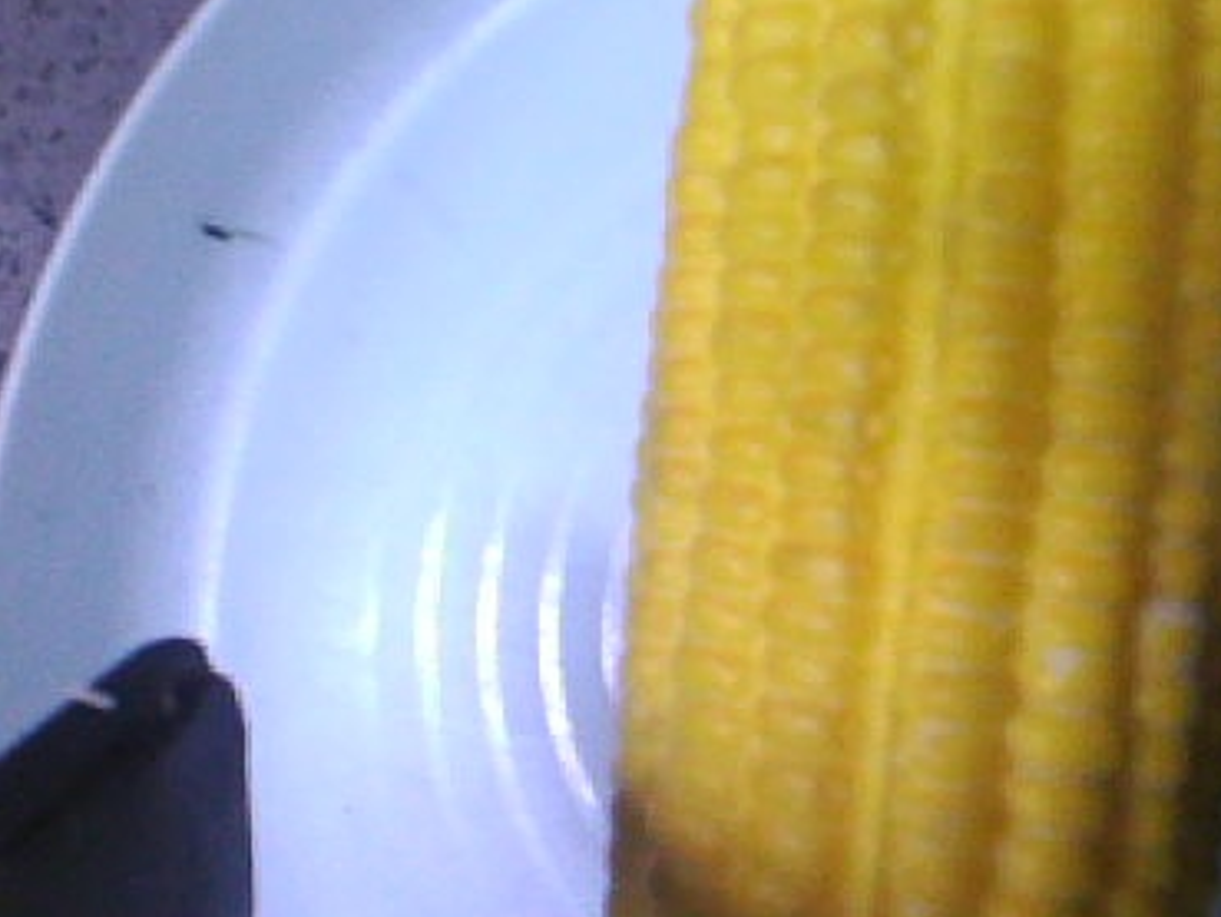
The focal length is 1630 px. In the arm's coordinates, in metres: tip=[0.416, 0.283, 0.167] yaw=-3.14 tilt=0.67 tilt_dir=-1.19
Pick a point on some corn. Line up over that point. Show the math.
Corn: pixel (991, 163)
Going straight down, the gripper lands at: (769, 746)
Error right in the picture: about 0.019 m
Error up in the picture: about 0.038 m
Picture right, in the arm's axes = (cos(yaw), sin(yaw)) = (cos(-3.14), sin(-3.14)) = (-1.000, -0.002)
Picture up, in the arm's axes = (-sin(yaw), cos(yaw)) = (0.002, -1.000)
Move = error right * picture right + error up * picture up = 0.019 * (-1.000, -0.002) + 0.038 * (0.002, -1.000) = (-0.019, -0.038) m
Goal = tip + move = (0.416, 0.283) + (-0.019, -0.038) = (0.397, 0.245) m
Length of the move = sqrt((-0.019)^2 + (-0.038)^2) = 0.042 m
Lined up before the move (within 0.02 m)? 0.042 >= 0.02, so no
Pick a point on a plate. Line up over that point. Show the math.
Plate: pixel (316, 428)
Going straight down, the gripper lands at: (769, 746)
Error right in the picture: about -0.062 m
Error up in the picture: about 0.033 m
Picture right, in the arm's axes = (cos(yaw), sin(yaw)) = (cos(-3.14), sin(-3.14)) = (-1.000, -0.002)
Picture up, in the arm's axes = (-sin(yaw), cos(yaw)) = (0.002, -1.000)
Move = error right * picture right + error up * picture up = -0.062 * (-1.000, -0.002) + 0.033 * (0.002, -1.000) = (0.062, -0.033) m
Goal = tip + move = (0.416, 0.283) + (0.062, -0.033) = (0.478, 0.250) m
Length of the move = sqrt(0.062^2 + (-0.033)^2) = 0.070 m
Lined up before the move (within 0.02 m)? 0.070 >= 0.02, so no
